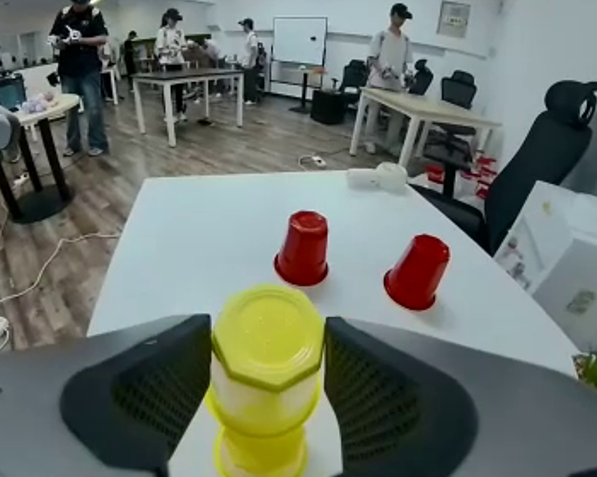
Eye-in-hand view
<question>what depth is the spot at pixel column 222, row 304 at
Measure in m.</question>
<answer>roughly 0.30 metres</answer>
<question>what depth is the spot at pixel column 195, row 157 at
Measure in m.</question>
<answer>roughly 2.39 metres</answer>
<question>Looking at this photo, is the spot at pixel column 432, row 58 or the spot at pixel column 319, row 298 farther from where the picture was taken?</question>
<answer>the spot at pixel column 432, row 58</answer>
